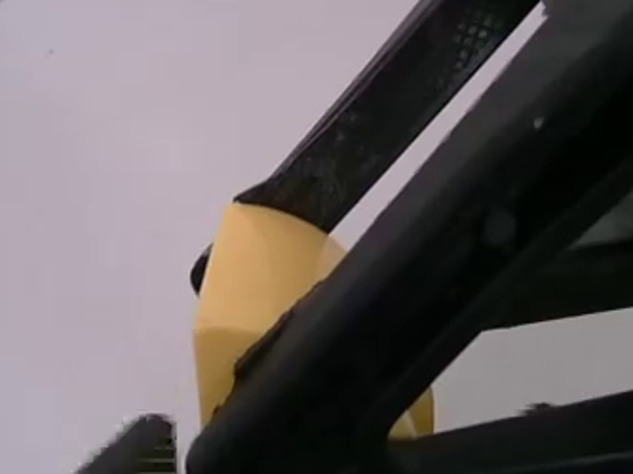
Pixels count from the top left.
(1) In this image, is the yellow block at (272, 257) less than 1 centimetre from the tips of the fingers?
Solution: No
